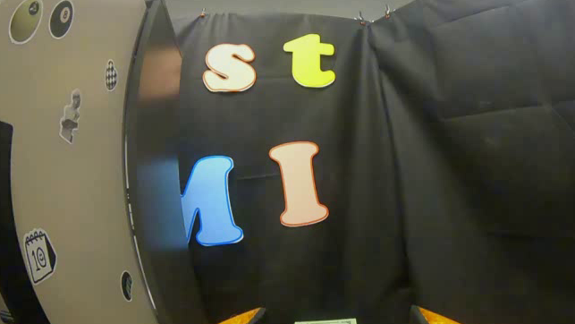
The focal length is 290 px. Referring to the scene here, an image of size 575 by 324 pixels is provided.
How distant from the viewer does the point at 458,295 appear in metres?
0.603

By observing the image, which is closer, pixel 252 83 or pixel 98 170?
pixel 98 170

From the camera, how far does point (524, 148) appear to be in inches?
19.63

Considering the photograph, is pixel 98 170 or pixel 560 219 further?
pixel 560 219

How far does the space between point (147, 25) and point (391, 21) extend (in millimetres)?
920

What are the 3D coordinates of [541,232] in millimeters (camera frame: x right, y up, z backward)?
(576, -168, -438)

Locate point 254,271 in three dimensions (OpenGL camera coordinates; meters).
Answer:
(-0.116, -0.386, -0.834)

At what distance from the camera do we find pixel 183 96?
2.971ft

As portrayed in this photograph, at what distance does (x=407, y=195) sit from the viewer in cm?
78.9

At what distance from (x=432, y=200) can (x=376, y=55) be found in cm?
66.0

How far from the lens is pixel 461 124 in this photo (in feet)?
2.145

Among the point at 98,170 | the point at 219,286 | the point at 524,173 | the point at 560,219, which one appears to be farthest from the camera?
the point at 219,286

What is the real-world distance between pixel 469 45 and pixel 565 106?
345 mm

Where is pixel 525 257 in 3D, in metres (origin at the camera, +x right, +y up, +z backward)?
(0.561, -0.247, -0.464)

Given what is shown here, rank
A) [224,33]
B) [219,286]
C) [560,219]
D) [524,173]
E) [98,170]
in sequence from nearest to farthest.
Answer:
[98,170] → [560,219] → [524,173] → [219,286] → [224,33]

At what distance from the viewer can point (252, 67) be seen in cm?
97.9

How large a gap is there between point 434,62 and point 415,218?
55.3 centimetres

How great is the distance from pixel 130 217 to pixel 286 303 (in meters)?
0.680

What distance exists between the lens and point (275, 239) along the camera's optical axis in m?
0.867

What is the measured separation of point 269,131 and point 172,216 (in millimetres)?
492

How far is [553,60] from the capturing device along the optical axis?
415mm

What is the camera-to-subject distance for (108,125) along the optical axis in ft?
1.042
